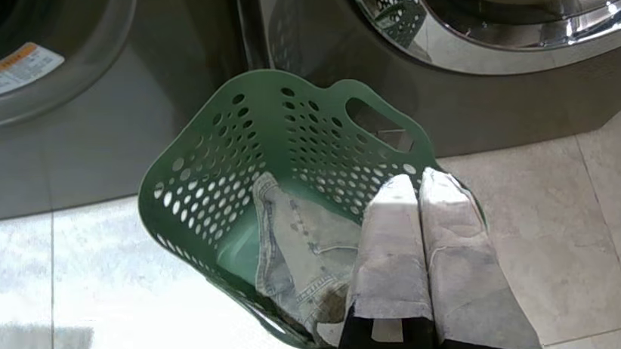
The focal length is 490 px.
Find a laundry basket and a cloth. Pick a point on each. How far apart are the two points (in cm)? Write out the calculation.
Laundry basket: pixel (272, 125), depth ~ 73.0 cm
Cloth: pixel (309, 237), depth ~ 77.2 cm
Offset in the image plane ~ 17.7 cm
Depth offset = 77.2 - 73.0 = 4.2 cm
Total distance = sqrt(offset in the image plane**2 + depth offset**2) = sqrt(17.7**2 + 4.2**2) = 18.2 cm
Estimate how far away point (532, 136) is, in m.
0.933
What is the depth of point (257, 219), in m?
0.852
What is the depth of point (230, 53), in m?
0.614
